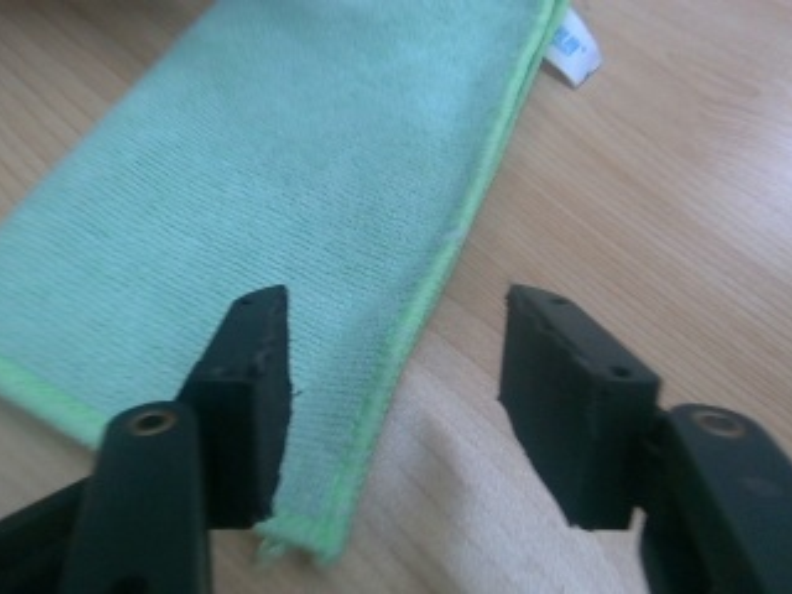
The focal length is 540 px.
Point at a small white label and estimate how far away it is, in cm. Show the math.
Position in the image: (572, 45)
Opposite edges: (555, 31), (596, 71)
Span in the image = sqrt((596 - 555)^2 + (71 - 31)^2) = 57 px
Actual span ≈ 2.2 cm
Depth = focal length * actual span / span in the image = 540 * 2.2 / 57 = 20.8 cm
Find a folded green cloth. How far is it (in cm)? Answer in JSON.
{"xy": [248, 174], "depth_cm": 17.9}
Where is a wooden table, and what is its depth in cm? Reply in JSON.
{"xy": [718, 211], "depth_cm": 17.7}
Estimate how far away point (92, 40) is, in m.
0.209
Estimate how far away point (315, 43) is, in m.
0.206
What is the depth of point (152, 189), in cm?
17.5
